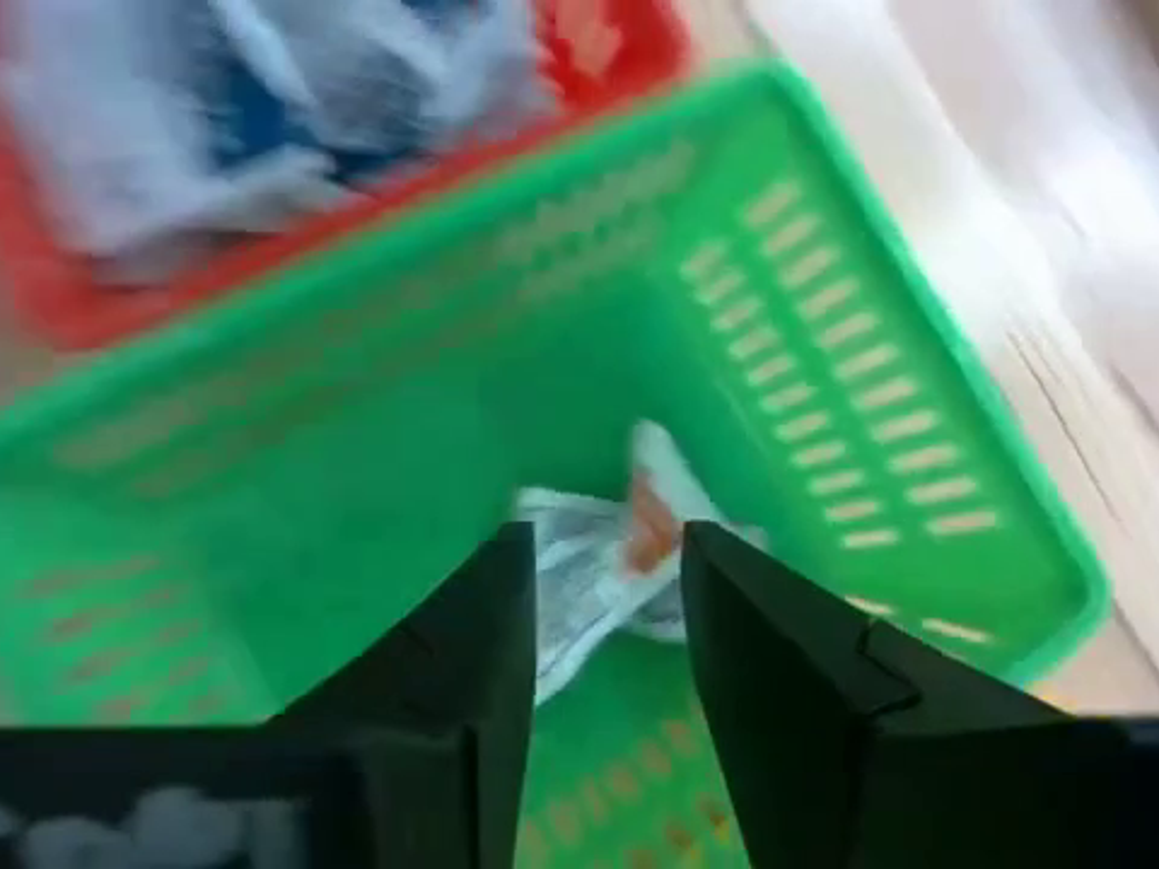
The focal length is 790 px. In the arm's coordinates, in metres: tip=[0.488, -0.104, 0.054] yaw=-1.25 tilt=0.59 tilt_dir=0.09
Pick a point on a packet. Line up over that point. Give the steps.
Packet: pixel (604, 551)
Spot straight below the gripper: (566, 578)
Gap right in the picture ≈ 0.008 m
Gap up in the picture ≈ 0.006 m
Picture right, in the arm's axes = (cos(yaw), sin(yaw)) = (cos(-1.25), sin(-1.25)) = (0.315, -0.949)
Picture up, in the arm's axes = (-sin(yaw), cos(yaw)) = (0.949, 0.315)
Move = gap right · picture right + gap up · picture up = 0.008 · (0.315, -0.949) + 0.006 · (0.949, 0.315) = (0.008, -0.006) m
Goal = tip + move = (0.488, -0.104) + (0.008, -0.006) = (0.496, -0.110) m
Distance to move = √(0.008² + (-0.006)²) = 0.010 m
Already lined up (within 0.02 m)? 0.010 < 0.02, so yes
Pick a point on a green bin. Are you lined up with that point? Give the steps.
Green bin: pixel (846, 387)
Spot straight below the gripper: (566, 578)
Gap right in the picture ≈ 0.053 m
Gap up in the picture ≈ 0.037 m
Picture right, in the arm's axes = (cos(yaw), sin(yaw)) = (cos(-1.25), sin(-1.25)) = (0.315, -0.949)
Picture up, in the arm's axes = (-sin(yaw), cos(yaw)) = (0.949, 0.315)
Move = gap right · picture right + gap up · picture up = 0.053 · (0.315, -0.949) + 0.037 · (0.949, 0.315) = (0.052, -0.039) m
Goal = tip + move = (0.488, -0.104) + (0.052, -0.039) = (0.540, -0.143) m
Distance to move = √(0.052² + (-0.039)²) = 0.065 m
Lined up (within 0.02 m)? 0.065 ≥ 0.02, so no
